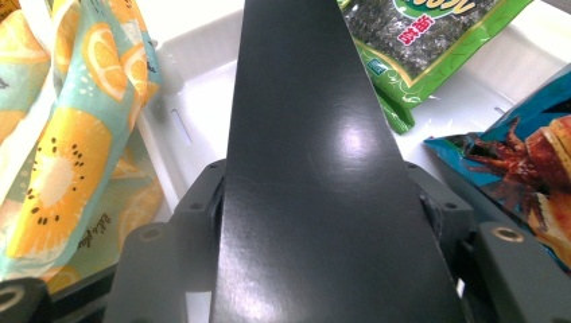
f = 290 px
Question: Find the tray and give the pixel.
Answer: (201, 106)

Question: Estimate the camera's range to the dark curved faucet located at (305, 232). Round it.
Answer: This image doesn't seem to have a dark curved faucet in it.

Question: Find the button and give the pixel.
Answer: There isn't a button in this view.

